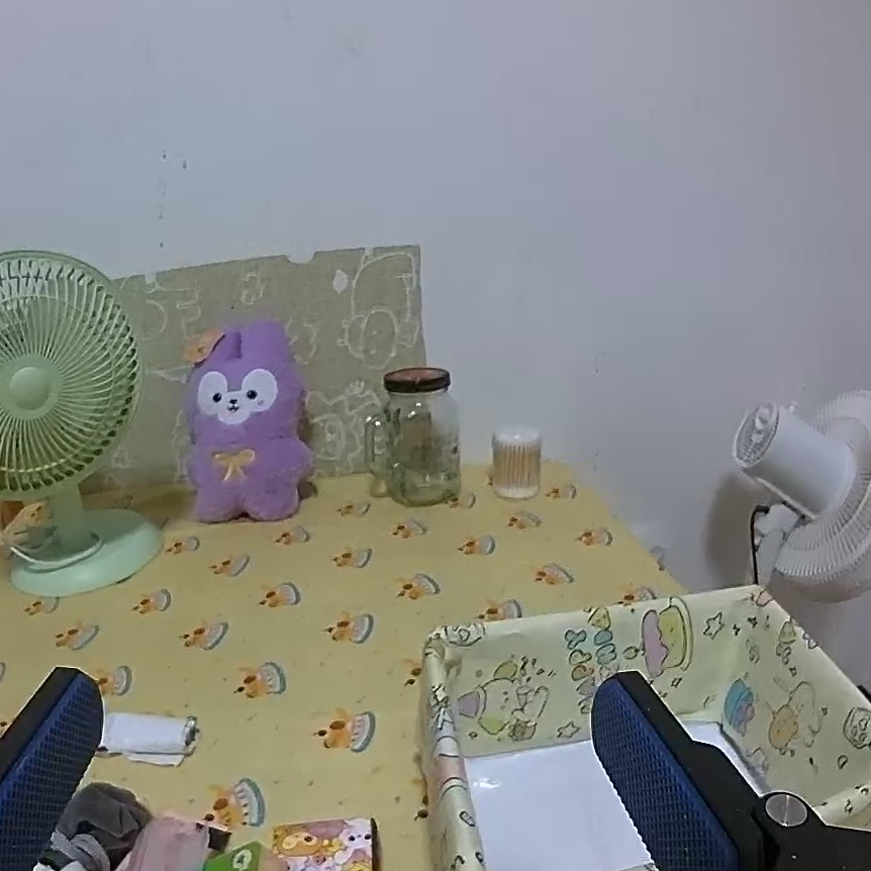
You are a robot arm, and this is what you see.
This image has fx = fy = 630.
Is a leftward move in the image the correct choice for getting from the white fan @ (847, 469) to the purple plush toy? -> yes
If a tracker's offset is estimated x minus true x (rightward positive), and it put the estimate on the white fan when the truth was the purple plush toy, is the offset negative or positive? -> positive
